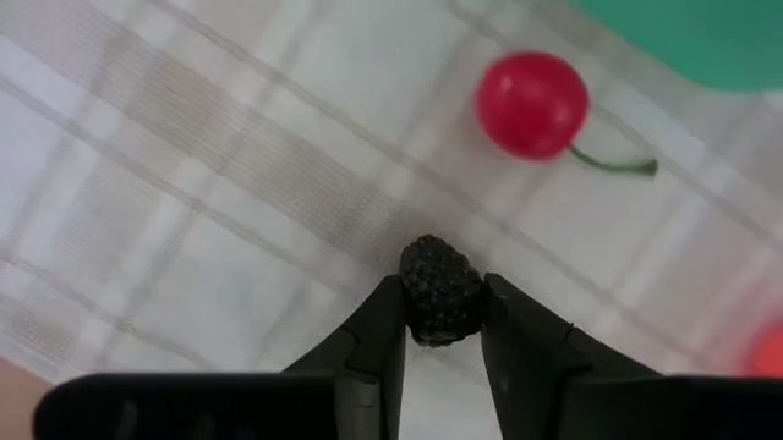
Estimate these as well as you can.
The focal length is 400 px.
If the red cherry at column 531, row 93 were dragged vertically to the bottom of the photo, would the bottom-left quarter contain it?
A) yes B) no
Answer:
B)
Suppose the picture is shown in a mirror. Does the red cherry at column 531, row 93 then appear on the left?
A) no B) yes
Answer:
B)
